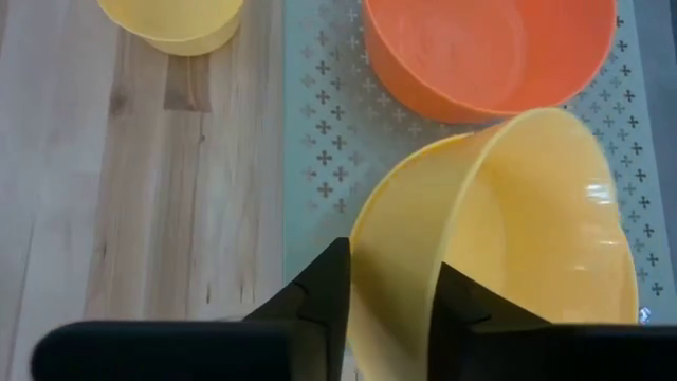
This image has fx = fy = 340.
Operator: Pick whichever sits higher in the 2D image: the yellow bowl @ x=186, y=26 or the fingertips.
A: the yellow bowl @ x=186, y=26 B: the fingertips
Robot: A
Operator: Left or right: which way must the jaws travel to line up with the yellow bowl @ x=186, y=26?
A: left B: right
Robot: A
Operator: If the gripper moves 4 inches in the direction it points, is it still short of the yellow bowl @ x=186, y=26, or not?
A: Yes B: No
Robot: A
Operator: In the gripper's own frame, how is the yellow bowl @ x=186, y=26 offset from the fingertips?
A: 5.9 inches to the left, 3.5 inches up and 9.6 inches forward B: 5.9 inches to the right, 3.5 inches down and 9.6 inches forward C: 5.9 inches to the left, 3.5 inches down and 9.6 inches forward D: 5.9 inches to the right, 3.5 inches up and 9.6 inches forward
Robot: A
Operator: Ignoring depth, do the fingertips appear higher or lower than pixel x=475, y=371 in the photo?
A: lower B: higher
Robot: B
